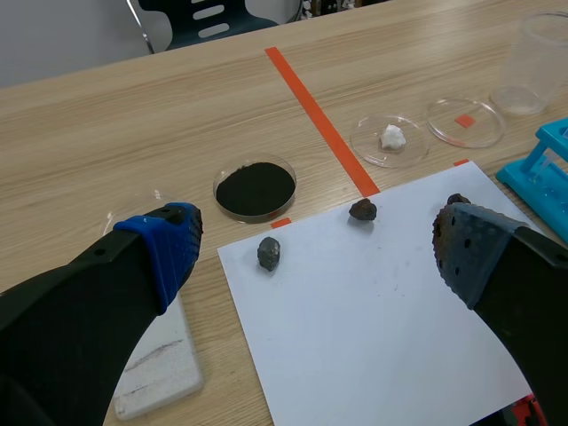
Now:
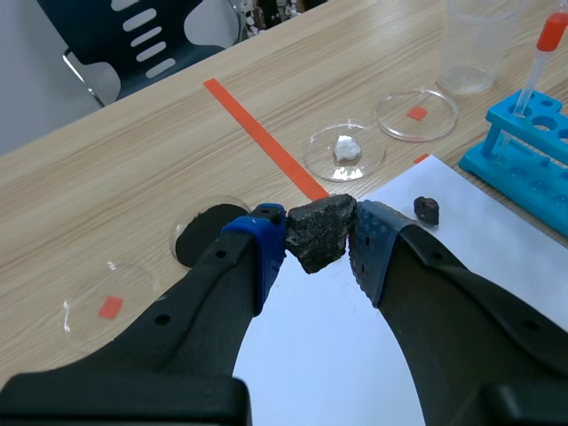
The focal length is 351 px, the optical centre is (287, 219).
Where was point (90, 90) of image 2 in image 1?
[144, 35]
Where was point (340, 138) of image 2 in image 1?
[389, 126]
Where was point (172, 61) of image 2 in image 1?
[226, 26]
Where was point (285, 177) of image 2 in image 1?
[329, 152]
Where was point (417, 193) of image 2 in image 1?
[454, 191]
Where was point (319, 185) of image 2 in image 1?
[361, 166]
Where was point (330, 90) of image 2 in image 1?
[386, 82]
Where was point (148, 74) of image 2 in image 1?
[200, 34]
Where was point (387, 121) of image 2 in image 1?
[435, 121]
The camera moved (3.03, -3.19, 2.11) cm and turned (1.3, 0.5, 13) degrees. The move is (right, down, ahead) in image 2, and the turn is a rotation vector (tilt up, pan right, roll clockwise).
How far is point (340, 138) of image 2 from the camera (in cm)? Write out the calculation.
In image 1: (389, 126)
Lens distortion: small
Without the rotation = (389, 126) rotated by (-1.3, -0.5, -13) degrees = (363, 115)
Shift in x = 363 - 340 = 23 px
Pixels from centre = 363 - 287 = 76 px
Depth = (focal length * move right - pixels from centre * move ahead) / shift = (351 * 3.03 - 76 * 2.11) / 23 = (1063.53 - 160.36) / 23 = 903.17 / 23 = 39.3 cm
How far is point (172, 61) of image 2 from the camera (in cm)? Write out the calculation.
In image 1: (226, 26)
Lens distortion: small
Without the rotation = (226, 26) rotated by (-1.3, -0.5, -13) degrees = (183, 55)
Shift in x = 183 - 172 = 11 px
Pixels from centre = 183 - 287 = -104 px
Depth = (focal length * move right - pixels from centre * move ahead) / shift = (351 * 3.03 - (-104) * 2.11) / 11 = (1063.53 - (-219.44)) / 11 = 1282.97 / 11 = 116.6 cm
